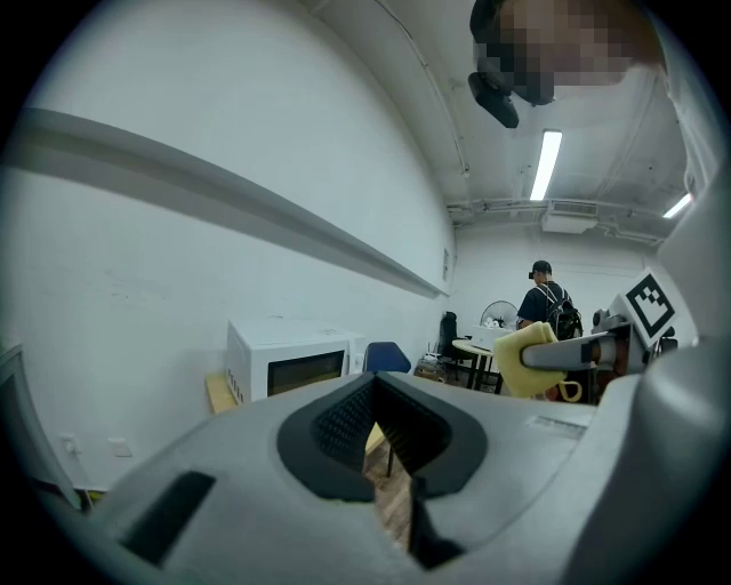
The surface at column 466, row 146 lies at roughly 1.68 meters from the camera.
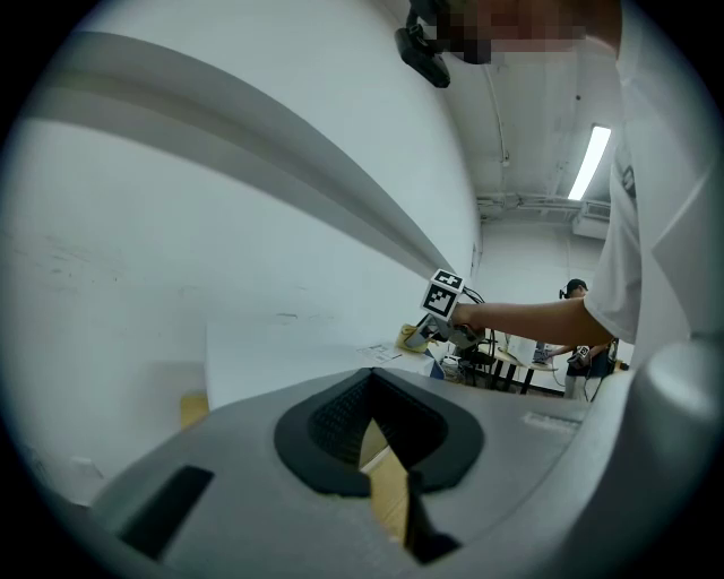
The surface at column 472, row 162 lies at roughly 1.78 meters from the camera.
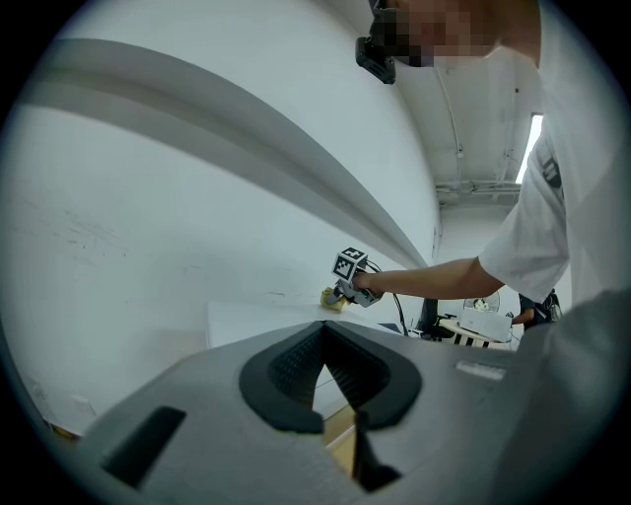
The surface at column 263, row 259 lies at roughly 0.49 meters from the camera.
